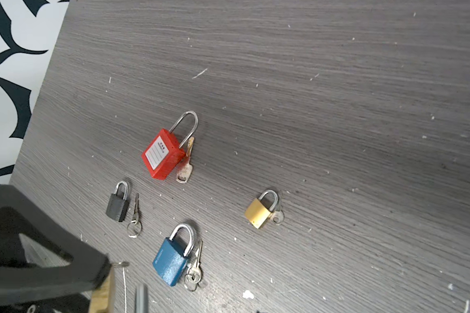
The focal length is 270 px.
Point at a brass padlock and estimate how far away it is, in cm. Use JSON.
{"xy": [258, 213], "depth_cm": 25.5}
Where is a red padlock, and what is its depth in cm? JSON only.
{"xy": [163, 154], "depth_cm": 32.1}
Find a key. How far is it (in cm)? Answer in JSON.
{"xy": [182, 177], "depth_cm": 32.5}
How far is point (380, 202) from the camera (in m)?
0.211
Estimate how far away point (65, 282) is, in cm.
11.6
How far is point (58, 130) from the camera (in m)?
0.515
